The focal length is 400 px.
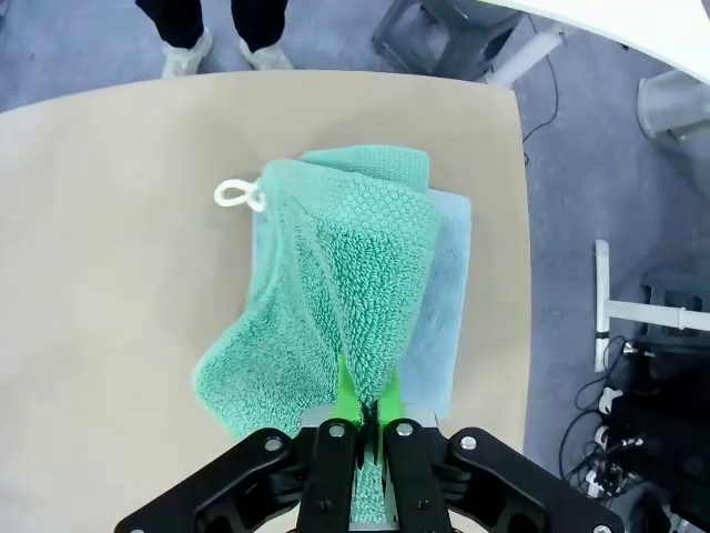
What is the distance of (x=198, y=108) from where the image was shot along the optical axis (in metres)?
0.31

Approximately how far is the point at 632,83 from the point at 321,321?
199.0cm

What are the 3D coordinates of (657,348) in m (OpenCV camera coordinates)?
(1.156, 0.284, 1.227)

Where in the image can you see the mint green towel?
(333, 299)

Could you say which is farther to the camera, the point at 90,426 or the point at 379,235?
the point at 90,426

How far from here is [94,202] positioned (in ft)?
0.96

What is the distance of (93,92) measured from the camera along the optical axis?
29.1 cm

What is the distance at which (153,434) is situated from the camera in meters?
0.30

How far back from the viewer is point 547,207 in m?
1.31

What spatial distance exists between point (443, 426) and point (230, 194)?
10.56 inches

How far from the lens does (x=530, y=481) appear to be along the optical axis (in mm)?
82

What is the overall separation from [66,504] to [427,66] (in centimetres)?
140.1

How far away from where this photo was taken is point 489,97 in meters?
0.34

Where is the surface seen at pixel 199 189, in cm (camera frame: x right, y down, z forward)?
(-12.8, -6.9, 30.7)

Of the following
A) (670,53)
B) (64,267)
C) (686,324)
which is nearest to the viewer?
(64,267)

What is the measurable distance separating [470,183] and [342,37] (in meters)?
1.15

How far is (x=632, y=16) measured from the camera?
38.9cm

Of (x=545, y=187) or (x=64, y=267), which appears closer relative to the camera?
(x=64, y=267)
